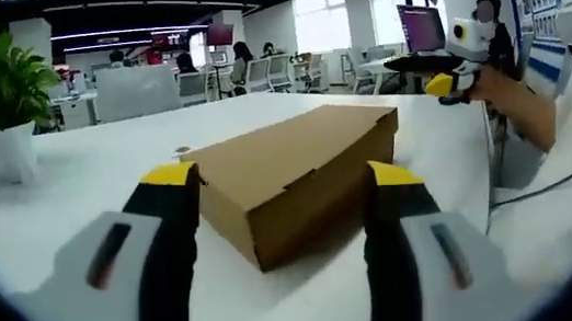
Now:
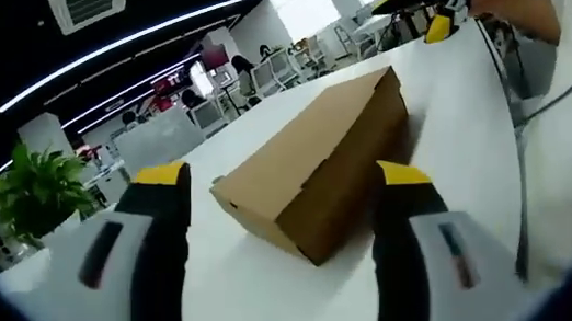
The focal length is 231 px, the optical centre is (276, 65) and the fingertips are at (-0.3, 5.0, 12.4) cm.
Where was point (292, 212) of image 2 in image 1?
[266, 210]
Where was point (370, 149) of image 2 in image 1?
[353, 177]
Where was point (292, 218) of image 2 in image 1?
[263, 216]
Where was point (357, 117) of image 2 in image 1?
[355, 142]
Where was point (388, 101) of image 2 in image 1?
[382, 139]
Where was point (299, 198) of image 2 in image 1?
[279, 198]
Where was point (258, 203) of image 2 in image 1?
[234, 188]
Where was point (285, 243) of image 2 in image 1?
[240, 240]
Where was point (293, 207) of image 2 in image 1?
[269, 205]
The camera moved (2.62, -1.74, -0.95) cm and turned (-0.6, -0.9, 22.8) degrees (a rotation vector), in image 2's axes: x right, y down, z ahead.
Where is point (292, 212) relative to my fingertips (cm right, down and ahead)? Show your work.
In image 1: (266, 210)
Lens distortion: too large to triangulate
Depth by eye ≈ 16.9 cm
Right of the camera ≈ 1.4 cm
Down from the camera ≈ 12.6 cm
From the fingertips = (right, down, depth) - fingertips = (1.4, 12.6, 16.9) - (-0.3, 5.0, 12.4) = (1.7, 7.6, 4.5) cm
Between the fingers? no
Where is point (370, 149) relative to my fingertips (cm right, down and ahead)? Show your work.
In image 1: (353, 177)
Lens distortion: too large to triangulate
Depth by eye ≈ 26.0 cm
Right of the camera ≈ 11.9 cm
Down from the camera ≈ 10.5 cm
From the fingertips = (right, down, depth) - fingertips = (11.9, 10.5, 26.0) - (-0.3, 5.0, 12.4) = (12.2, 5.5, 13.6) cm
Between the fingers? no
